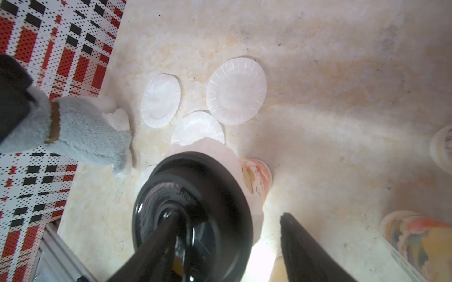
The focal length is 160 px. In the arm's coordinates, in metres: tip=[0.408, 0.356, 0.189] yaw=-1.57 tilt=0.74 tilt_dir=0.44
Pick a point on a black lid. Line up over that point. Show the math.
Black lid: at (193, 207)
Where the gripper would land: (228, 228)
Offset right in the image ~ -0.015 m
Offset up in the image ~ 0.013 m
Image right, in the arm's axes = (cos(yaw), sin(yaw)) = (cos(-1.57), sin(-1.57)) = (0.001, -1.000)
Image up, in the arm's axes = (-sin(yaw), cos(yaw)) = (1.000, 0.001)
Move = offset right * image right + offset up * image up = -0.015 * (0.001, -1.000) + 0.013 * (1.000, 0.001) = (0.013, 0.015) m
Target = tip + move = (0.408, 0.356) + (0.013, 0.015) = (0.421, 0.371) m
Distance to move = sqrt(0.013**2 + 0.015**2) = 0.01985 m
Lined up to begin with (within 0.02 m)? 0.01985 < 0.02, so yes
